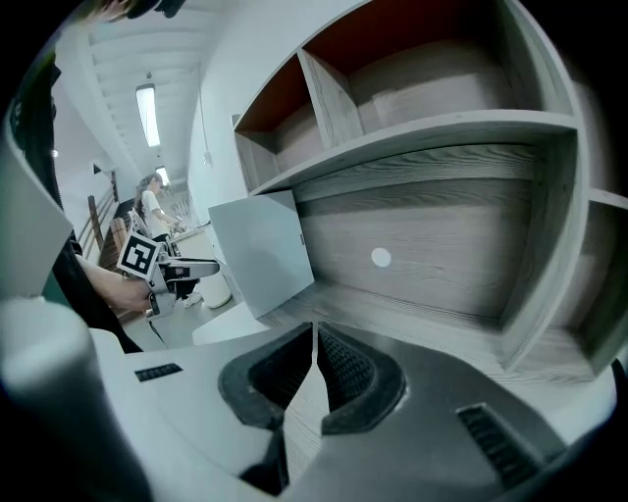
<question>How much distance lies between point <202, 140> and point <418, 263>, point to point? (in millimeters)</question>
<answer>about 1907 mm</answer>
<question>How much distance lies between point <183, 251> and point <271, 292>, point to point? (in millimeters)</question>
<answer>about 1261 mm</answer>
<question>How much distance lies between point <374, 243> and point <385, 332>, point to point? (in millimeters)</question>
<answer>about 204 mm</answer>
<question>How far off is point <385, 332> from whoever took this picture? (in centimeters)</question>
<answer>about 27.1 cm</answer>
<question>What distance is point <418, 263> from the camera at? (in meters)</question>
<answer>about 0.285 m</answer>
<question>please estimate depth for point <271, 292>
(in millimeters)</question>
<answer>about 424 mm</answer>
